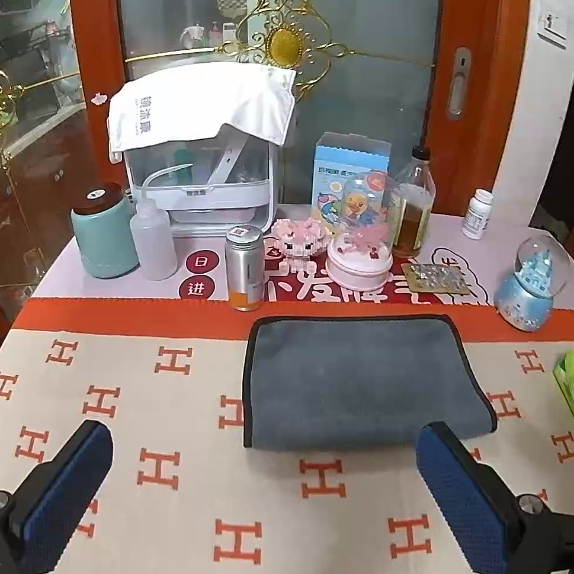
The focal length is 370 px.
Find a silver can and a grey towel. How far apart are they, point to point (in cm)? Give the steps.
Silver can: at (244, 241), depth ≈ 45.0 cm
Grey towel: at (323, 384), depth ≈ 42.1 cm
Gap across the image ≈ 19.7 cm
Depth gap = 45.0 - 42.1 = 2.9 cm
Total distance = √(gap across the image² + depth gap²) = √(19.7² + 2.9²) = 19.9 cm
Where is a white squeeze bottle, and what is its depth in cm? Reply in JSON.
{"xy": [151, 234], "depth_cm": 51.5}
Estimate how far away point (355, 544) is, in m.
0.302
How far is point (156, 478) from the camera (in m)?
0.353
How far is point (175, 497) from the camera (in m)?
0.340
